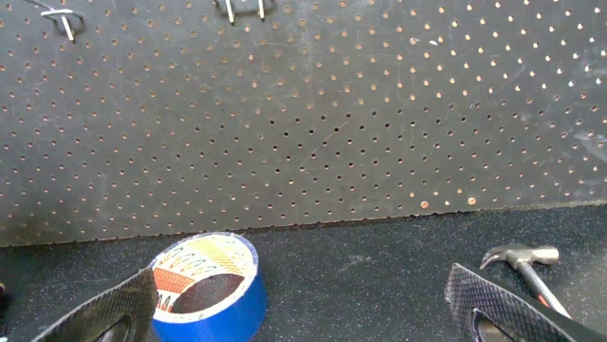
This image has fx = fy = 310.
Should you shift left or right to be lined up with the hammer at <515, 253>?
right
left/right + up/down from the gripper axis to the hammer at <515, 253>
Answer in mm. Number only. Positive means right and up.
(186, -116)
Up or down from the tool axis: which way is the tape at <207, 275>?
down
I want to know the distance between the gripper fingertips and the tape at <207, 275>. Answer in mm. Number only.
225
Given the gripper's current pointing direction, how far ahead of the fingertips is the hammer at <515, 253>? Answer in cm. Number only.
14
